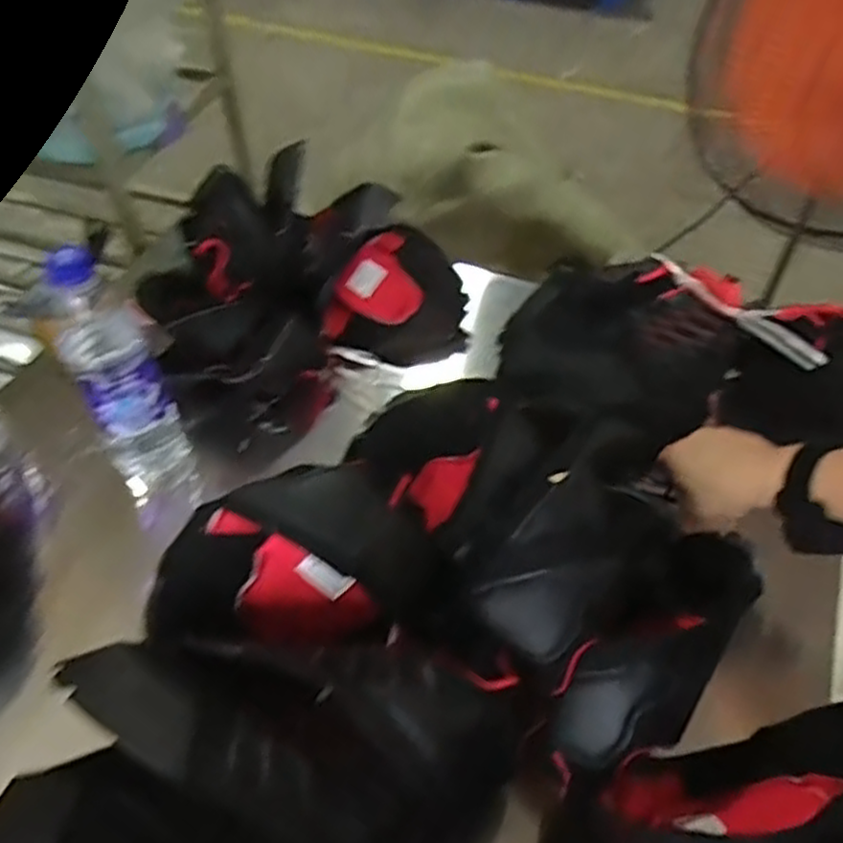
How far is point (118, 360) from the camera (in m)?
0.603
